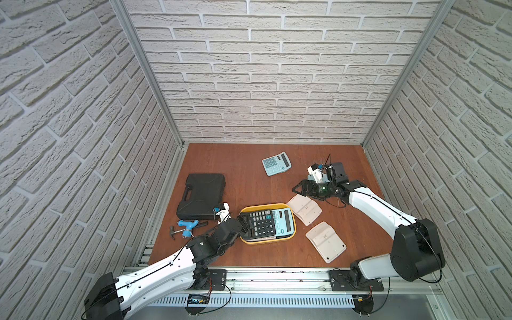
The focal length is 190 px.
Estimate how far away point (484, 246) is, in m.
0.59
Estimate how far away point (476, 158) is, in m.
0.60
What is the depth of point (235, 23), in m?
0.76
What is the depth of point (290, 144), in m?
1.24
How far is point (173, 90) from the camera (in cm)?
99.3
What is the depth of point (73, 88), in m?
0.55
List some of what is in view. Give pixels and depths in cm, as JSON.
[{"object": "black tool case", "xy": [203, 192], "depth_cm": 94.5}]
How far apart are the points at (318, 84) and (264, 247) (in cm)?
81.5
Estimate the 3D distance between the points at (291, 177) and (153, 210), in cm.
73.6
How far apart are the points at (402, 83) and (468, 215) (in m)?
0.62
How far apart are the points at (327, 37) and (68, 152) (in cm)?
98.3
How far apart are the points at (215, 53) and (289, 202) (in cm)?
76.9
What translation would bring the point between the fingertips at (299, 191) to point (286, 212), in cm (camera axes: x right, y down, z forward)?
-5.9, 9.3, 1.1
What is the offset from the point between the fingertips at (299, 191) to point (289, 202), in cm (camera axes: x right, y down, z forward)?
-3.0, 6.7, 10.5
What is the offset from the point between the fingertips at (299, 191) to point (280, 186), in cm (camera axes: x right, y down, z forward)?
-7.0, -0.4, 17.7
